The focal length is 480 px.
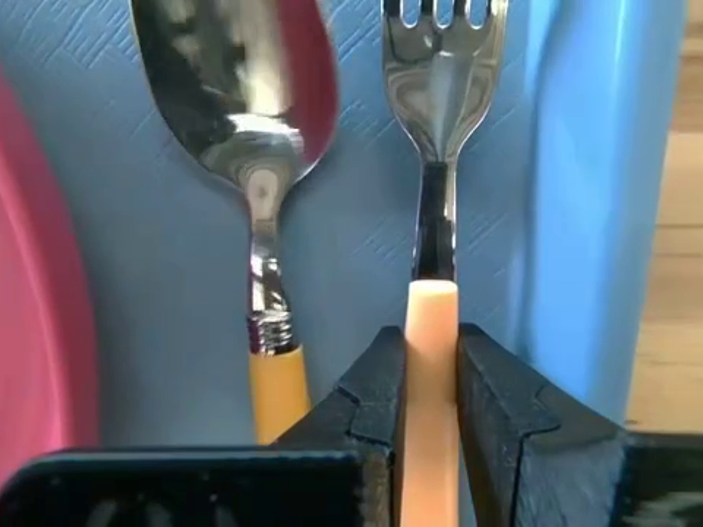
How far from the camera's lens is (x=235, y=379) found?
0.13 meters

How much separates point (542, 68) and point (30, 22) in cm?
11.7

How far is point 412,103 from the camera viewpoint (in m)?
0.10

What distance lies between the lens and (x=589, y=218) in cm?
8.9

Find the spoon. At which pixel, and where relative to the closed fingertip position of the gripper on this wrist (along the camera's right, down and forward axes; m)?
(254, 161), offset (-0.038, -0.041, -0.004)

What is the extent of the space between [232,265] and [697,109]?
112mm

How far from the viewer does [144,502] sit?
0.04 meters

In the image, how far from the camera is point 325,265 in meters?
0.12

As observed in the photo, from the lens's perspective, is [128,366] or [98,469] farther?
[128,366]

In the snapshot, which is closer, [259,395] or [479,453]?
[479,453]

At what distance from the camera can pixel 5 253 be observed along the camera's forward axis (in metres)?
0.12

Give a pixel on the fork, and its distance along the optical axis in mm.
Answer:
[438,88], 94 mm

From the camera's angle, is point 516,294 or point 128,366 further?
point 128,366

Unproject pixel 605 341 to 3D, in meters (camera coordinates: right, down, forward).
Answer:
(0.050, 0.015, 0.090)

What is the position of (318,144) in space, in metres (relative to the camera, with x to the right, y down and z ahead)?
(-0.007, -0.026, 0.104)

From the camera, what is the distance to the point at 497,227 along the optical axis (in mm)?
108

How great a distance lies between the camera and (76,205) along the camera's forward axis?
4.94 inches

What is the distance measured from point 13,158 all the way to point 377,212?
0.230 feet

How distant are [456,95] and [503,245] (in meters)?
0.04
